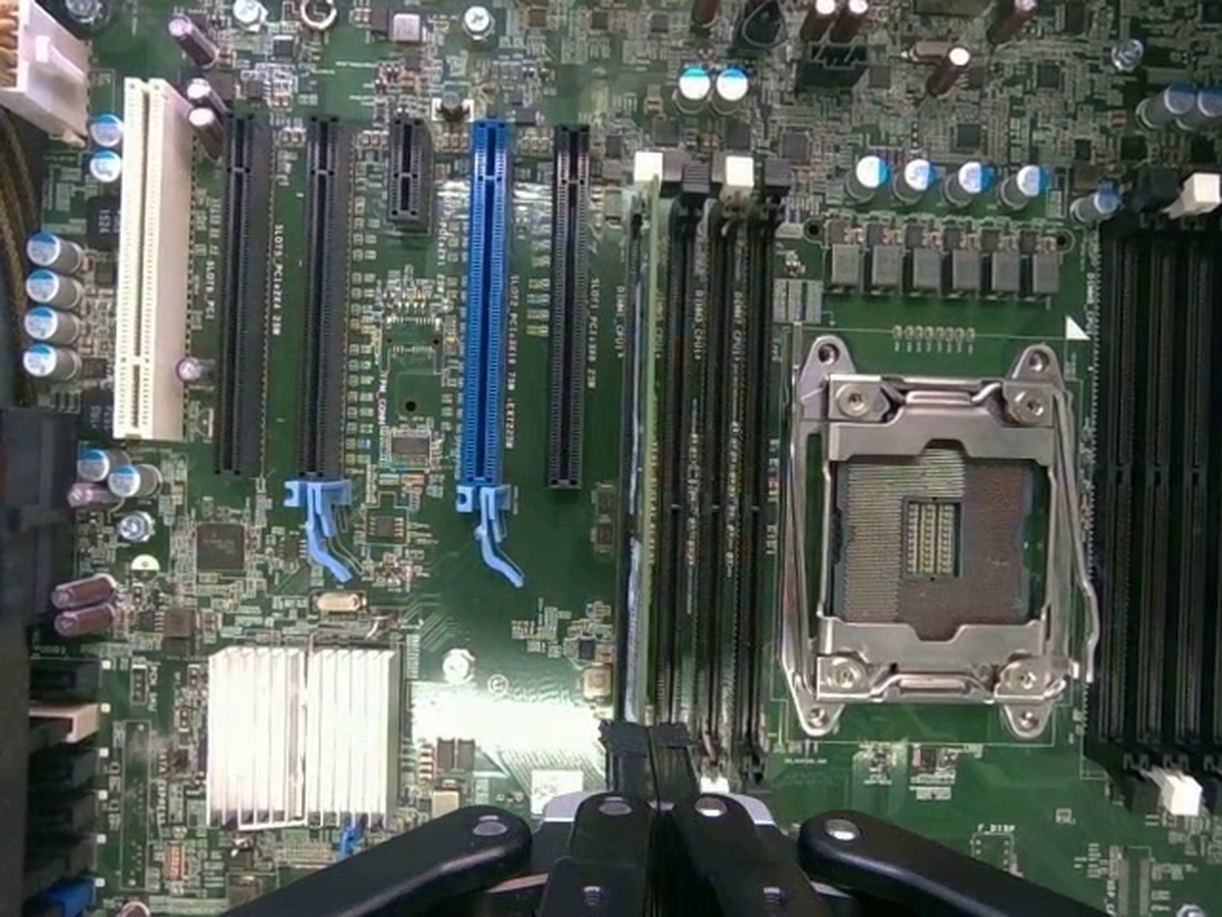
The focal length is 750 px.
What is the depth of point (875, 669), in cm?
19.4
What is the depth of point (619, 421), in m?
0.196
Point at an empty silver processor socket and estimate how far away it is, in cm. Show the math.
Pixel: (944, 514)
Edge pixels: (939, 701), (942, 378)
Size in pixels = √((942 − 939)² + (701 − 378)²) = 323 px
Actual size ≈ 8.4 cm
Distance = focal length × actual size ÷ size in pixels = 750 × 8.4 ÷ 323 = 19.5 cm
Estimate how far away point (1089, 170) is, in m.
0.199
